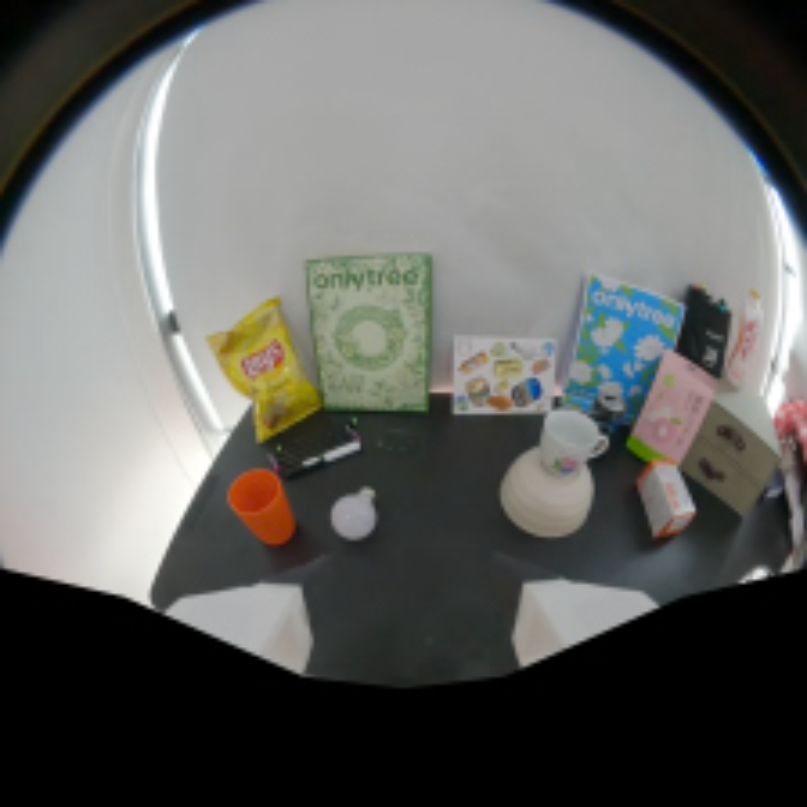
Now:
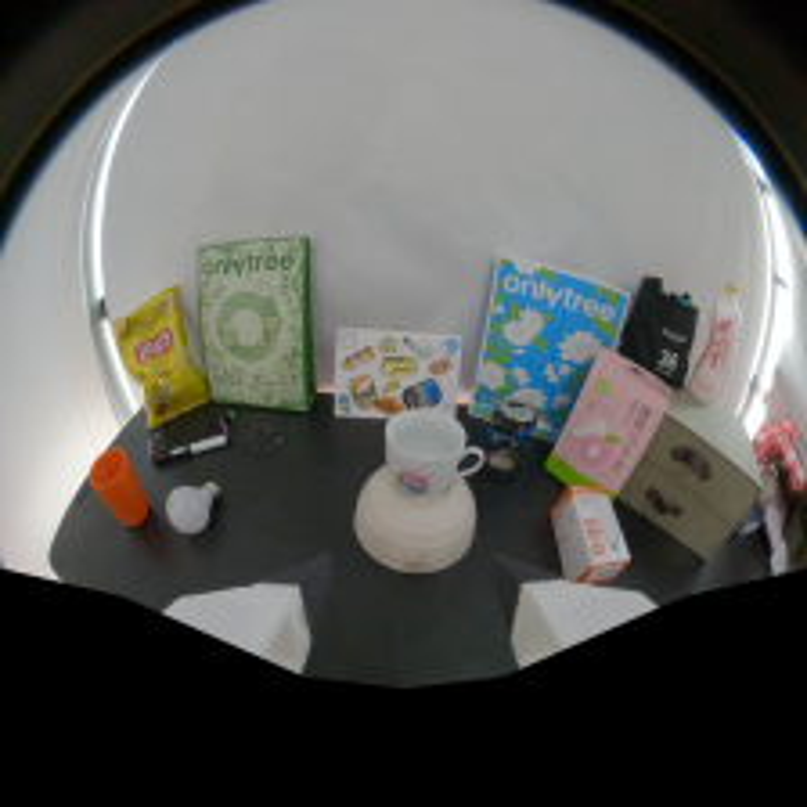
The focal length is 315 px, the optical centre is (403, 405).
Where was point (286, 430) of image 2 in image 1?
[413, 431]
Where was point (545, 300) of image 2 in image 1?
[625, 311]
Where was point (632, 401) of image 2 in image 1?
[689, 391]
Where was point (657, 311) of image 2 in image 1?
[702, 317]
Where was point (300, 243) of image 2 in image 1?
[423, 260]
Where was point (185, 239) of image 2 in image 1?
[285, 251]
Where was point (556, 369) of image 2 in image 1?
[632, 366]
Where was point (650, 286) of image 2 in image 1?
[696, 296]
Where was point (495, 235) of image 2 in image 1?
[583, 255]
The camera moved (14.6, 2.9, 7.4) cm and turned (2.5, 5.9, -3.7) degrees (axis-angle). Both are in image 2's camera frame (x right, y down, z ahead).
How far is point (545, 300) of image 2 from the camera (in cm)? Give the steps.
In image 1: (625, 311)
Lens distortion: too large to triangulate
Estimated depth ≈ 40.5 cm
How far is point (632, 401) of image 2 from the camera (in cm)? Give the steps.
In image 1: (689, 391)
Lens distortion: too large to triangulate
Estimated depth ≈ 34.0 cm
